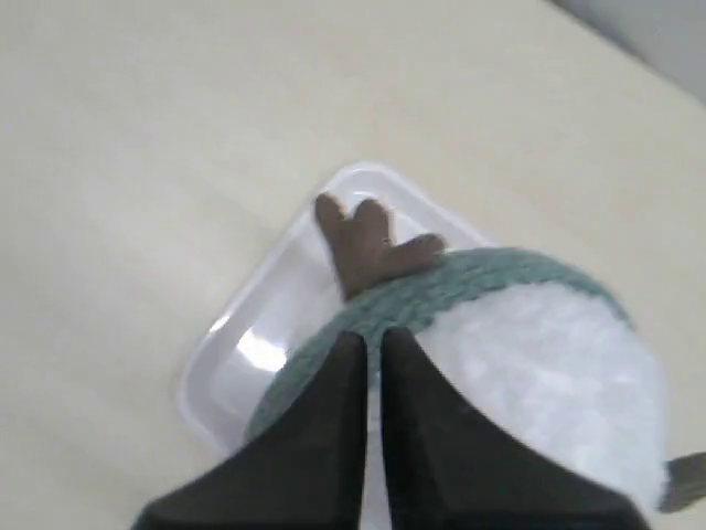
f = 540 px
Which one is deeper in the image, the spot at pixel (672,80) or the spot at pixel (232,364)? spot at pixel (672,80)
What's the additional depth of the spot at pixel (642,127) compared with the spot at pixel (143,488) (millimetres)? Just the number. 98
Which object has the greater depth, the spot at pixel (56,448) or the spot at pixel (544,92)? spot at pixel (544,92)
How much distance separates the camera from the spot at pixel (132,395) (millimetres)? Just the number. 318
In the actual world, the spot at pixel (232,364) is how far from the spot at pixel (642,127) (millimetres)? Just the number. 336
How far apart are the spot at pixel (544,92) and the spot at pixel (132,395) in real space, point to point (millimetres)? Just the number. 345
